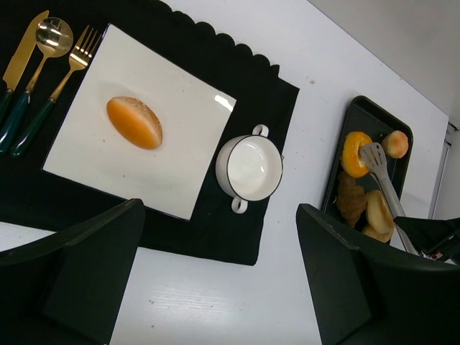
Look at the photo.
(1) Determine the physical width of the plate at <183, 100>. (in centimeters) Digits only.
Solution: 21.0
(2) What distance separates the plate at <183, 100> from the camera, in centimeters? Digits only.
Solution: 43.2
